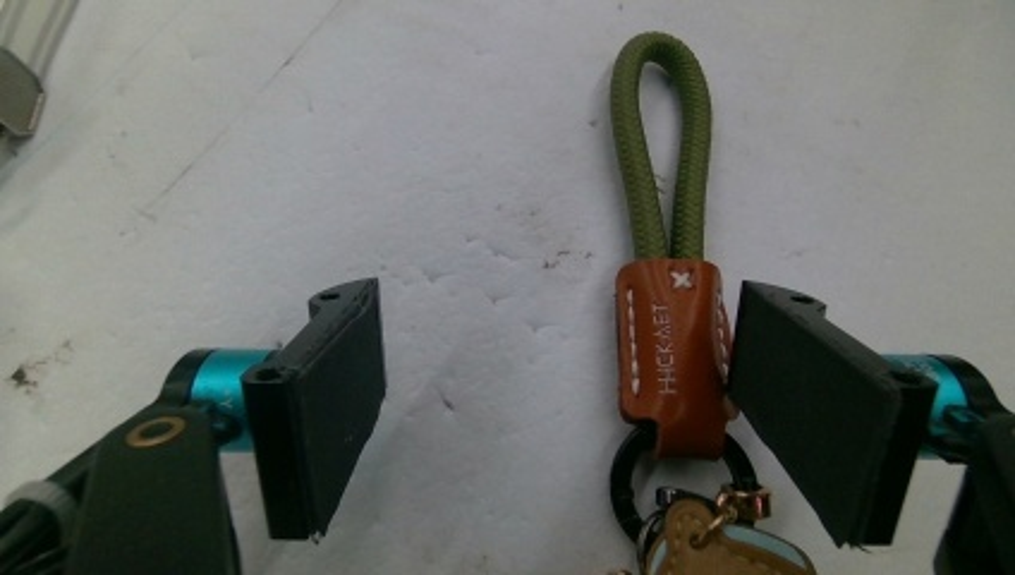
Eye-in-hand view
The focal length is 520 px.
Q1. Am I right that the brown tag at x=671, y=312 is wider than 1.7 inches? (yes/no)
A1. No.

